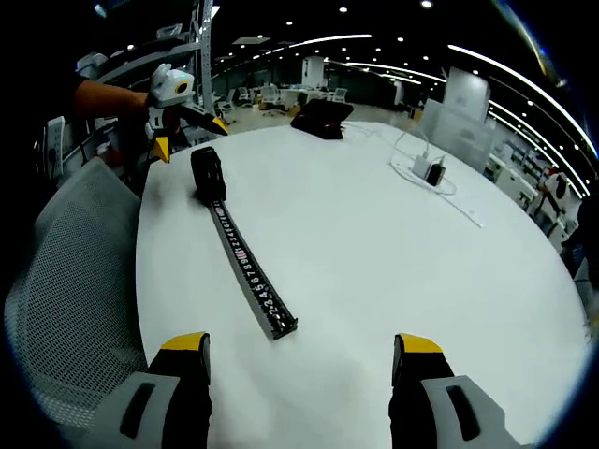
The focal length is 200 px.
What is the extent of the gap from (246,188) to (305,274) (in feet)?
0.625

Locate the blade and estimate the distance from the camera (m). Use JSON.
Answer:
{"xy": [248, 271], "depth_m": 0.203}

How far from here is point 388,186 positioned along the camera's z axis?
1.147 feet

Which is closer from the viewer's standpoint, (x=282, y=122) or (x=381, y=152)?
(x=381, y=152)

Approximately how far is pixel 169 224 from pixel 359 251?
0.271 m

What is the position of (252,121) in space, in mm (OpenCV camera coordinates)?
(-888, -2102, 3079)

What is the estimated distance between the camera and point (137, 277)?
184mm

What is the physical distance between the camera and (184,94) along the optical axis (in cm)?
25.5

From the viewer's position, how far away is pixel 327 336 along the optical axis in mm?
161

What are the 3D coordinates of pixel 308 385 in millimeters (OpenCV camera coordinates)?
(6, 121, 129)

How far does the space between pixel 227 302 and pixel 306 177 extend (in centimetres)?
25.8

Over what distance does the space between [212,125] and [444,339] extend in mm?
494

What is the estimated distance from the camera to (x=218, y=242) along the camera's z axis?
0.231m

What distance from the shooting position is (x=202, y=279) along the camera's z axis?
194 millimetres

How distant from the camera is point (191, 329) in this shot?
153mm

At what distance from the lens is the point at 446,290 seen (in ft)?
0.635

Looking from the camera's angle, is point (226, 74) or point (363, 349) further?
point (226, 74)

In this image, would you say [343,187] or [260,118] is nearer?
[343,187]

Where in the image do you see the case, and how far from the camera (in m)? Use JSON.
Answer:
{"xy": [208, 170], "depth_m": 0.281}
